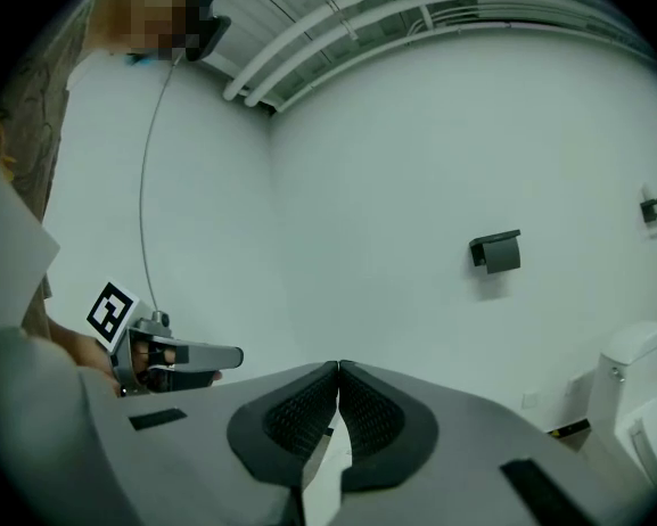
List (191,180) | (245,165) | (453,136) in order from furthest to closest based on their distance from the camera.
(245,165)
(191,180)
(453,136)

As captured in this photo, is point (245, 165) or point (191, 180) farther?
point (245, 165)

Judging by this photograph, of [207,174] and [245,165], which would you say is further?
[245,165]

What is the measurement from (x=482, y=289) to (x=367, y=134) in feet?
3.107

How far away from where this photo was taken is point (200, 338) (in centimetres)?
64.7

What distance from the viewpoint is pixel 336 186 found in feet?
3.002

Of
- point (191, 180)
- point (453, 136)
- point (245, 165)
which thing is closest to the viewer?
point (453, 136)

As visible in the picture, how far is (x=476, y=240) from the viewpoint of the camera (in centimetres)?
46.9

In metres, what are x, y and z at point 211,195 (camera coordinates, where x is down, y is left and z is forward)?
(-0.383, 0.660, 0.844)

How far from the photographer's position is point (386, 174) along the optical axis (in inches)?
29.73

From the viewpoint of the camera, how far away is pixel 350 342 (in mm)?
832

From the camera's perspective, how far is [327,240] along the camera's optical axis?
93.6cm

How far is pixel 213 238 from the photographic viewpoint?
0.817 meters

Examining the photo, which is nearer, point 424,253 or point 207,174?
point 424,253

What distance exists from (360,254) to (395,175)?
1.360 ft

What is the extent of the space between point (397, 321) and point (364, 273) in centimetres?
26.9

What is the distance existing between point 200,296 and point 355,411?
0.878 meters

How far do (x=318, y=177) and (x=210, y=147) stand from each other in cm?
72.5

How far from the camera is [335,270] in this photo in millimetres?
900

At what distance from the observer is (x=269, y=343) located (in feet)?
2.981

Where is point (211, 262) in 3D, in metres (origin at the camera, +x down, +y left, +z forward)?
(-0.008, 0.589, 0.782)

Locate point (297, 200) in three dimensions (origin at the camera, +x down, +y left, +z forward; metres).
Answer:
(-0.401, 0.201, 1.079)

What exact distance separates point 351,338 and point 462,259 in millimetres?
639
